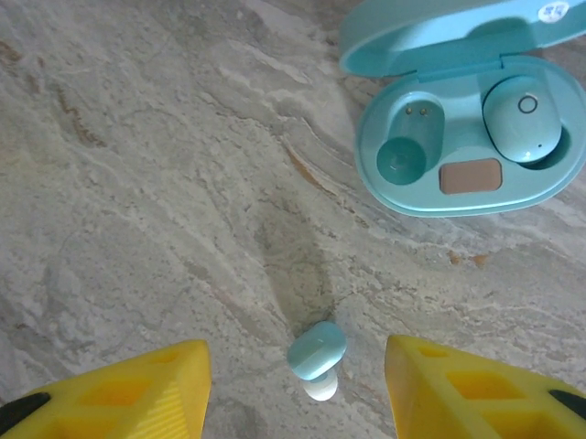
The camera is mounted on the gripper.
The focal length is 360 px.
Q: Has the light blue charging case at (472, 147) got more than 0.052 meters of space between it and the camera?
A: yes
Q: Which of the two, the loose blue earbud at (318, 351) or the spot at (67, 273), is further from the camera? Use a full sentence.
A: Given the loose blue earbud at (318, 351) and the spot at (67, 273), the farther one from the lens is the spot at (67, 273).
